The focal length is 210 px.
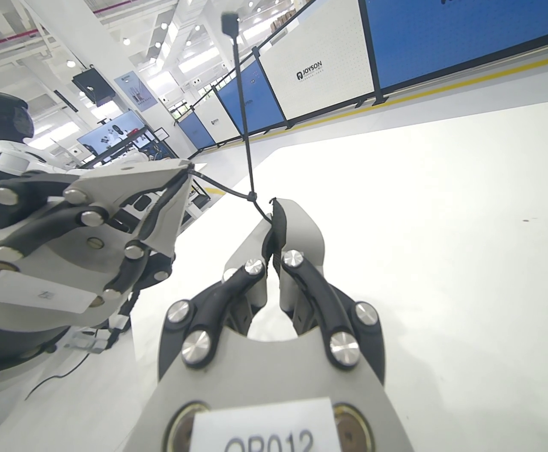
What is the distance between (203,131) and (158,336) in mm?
4873

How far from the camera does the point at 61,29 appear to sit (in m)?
3.266

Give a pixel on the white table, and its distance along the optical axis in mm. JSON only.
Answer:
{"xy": [427, 213], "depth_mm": 222}

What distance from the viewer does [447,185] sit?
235 millimetres

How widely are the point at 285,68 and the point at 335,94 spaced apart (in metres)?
0.708

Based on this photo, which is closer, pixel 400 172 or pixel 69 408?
pixel 400 172

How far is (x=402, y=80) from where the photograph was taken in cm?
183.1

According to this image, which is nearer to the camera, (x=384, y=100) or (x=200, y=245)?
(x=200, y=245)

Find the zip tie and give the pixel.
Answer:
(241,107)

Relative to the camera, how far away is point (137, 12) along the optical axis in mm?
4051

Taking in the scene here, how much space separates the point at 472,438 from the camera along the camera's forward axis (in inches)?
4.28

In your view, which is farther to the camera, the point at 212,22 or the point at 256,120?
the point at 212,22

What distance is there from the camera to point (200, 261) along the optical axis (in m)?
0.377

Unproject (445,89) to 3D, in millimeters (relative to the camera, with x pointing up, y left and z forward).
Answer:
(1028, -1363, 1561)

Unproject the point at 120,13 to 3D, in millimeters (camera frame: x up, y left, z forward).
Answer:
(4283, 3321, 3994)

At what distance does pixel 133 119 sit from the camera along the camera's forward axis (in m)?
3.829

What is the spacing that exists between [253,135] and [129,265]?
3.828 m

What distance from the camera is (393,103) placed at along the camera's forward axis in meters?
1.818

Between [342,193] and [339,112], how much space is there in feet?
7.953
